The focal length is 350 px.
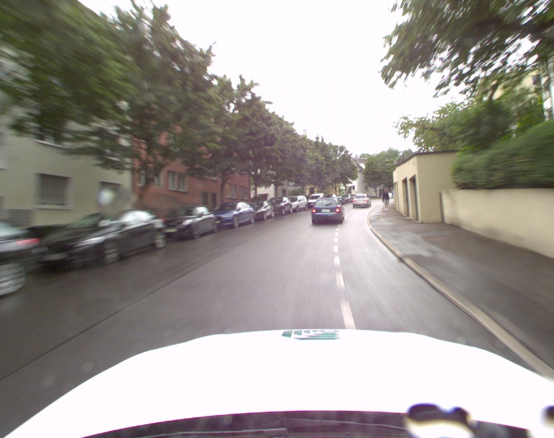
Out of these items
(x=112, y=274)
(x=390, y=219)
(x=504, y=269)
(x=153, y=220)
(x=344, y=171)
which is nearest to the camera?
(x=504, y=269)

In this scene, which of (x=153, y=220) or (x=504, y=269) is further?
(x=153, y=220)

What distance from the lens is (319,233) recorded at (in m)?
14.3

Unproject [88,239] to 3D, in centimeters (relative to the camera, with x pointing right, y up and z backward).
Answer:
(-469, -48, -938)

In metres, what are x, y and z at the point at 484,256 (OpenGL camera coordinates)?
(4.35, -0.77, -7.13)

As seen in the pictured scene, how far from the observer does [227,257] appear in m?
9.40

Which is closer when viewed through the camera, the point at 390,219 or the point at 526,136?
the point at 526,136

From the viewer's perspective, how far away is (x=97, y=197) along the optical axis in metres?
19.4

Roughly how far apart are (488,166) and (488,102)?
3183mm

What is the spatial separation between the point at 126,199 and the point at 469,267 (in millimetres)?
19794

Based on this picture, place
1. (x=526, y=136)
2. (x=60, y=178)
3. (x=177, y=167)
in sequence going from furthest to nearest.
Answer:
(x=177, y=167) → (x=60, y=178) → (x=526, y=136)

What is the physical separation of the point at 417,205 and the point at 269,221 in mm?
10086

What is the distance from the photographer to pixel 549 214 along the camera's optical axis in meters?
6.40

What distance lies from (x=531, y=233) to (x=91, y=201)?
62.1 feet

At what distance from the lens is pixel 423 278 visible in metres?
6.15

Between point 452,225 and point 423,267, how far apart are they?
7310 millimetres

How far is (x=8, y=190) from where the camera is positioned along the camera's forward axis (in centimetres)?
1464

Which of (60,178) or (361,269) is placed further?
(60,178)

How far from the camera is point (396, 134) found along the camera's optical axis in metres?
23.9

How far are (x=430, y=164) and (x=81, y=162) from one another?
16939mm

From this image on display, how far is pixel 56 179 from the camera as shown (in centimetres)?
1710

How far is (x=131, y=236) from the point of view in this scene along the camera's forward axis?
10.7 m

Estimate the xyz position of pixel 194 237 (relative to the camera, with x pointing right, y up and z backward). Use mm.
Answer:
(-3343, -717, -15137)
